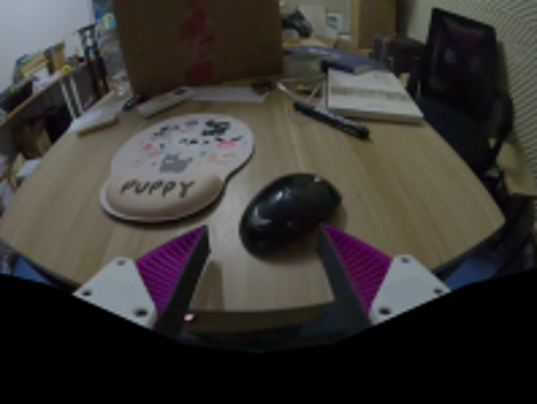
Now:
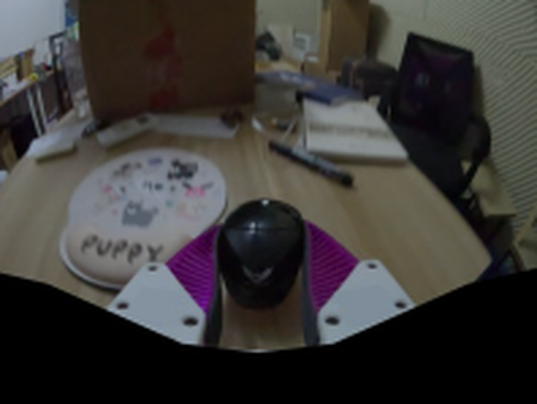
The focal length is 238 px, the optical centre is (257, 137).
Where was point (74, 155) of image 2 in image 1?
[115, 126]
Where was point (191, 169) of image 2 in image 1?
[223, 127]
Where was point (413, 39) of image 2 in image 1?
[438, 15]
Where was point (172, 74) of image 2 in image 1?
[205, 50]
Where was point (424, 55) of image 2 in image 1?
[449, 31]
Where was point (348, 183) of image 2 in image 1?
[364, 135]
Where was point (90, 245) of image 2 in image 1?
[129, 187]
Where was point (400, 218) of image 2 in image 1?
[411, 167]
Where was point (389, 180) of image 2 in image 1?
[404, 135]
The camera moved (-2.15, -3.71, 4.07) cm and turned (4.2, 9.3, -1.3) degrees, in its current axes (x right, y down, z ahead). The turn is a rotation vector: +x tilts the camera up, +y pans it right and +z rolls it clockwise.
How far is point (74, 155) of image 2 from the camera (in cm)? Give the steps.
Match in image 1: (115, 126)
Lens distortion: too large to triangulate
Depth by eye ≈ 36.2 cm
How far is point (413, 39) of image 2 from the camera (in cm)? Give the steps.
Match in image 1: (438, 15)
Lens distortion: too large to triangulate
Depth by eye ≈ 107.4 cm
